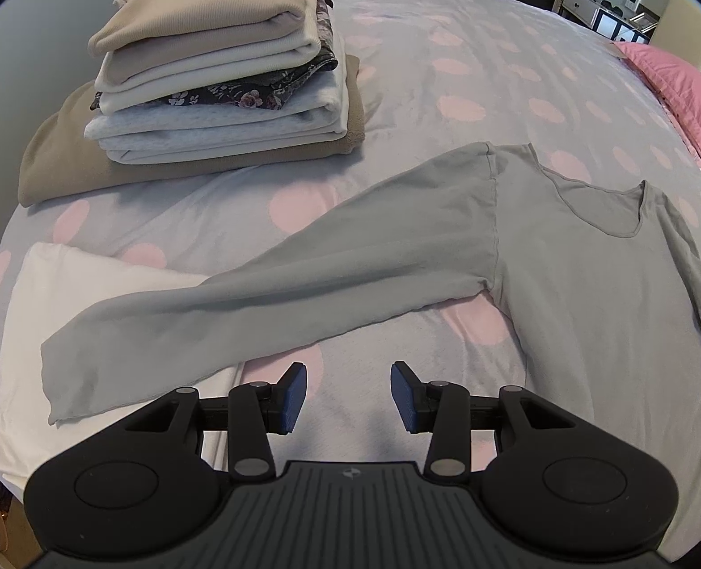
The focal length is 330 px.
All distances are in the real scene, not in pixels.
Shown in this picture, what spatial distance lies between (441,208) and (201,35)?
0.854 feet

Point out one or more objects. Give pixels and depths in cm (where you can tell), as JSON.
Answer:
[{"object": "grey long-sleeved shirt", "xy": [572, 269], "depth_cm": 28.3}, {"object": "white garment", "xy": [45, 314]}, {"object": "tan garment", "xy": [63, 162]}, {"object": "polka-dot bed sheet", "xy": [461, 82], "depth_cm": 43.2}]

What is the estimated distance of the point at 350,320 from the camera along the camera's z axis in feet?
0.849

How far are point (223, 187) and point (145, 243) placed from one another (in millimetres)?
98

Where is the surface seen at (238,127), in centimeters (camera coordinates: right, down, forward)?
(-10.0, -14.1, 26.2)

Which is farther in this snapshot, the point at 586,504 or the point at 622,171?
the point at 622,171

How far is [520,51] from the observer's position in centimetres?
53.5

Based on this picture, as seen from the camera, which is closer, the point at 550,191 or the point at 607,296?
the point at 607,296

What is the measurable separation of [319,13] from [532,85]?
412 mm

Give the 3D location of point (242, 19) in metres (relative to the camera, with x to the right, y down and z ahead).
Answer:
(-0.076, -0.186, 0.169)

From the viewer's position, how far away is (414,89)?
1.346 ft

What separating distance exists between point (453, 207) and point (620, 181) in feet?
1.063

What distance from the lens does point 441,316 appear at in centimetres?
26.2

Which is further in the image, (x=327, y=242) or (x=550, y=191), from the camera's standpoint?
(x=550, y=191)

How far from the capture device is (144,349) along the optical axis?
221mm

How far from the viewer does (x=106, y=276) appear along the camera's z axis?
0.247 m

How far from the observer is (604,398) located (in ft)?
0.742

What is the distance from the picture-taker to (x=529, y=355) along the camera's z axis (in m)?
0.242
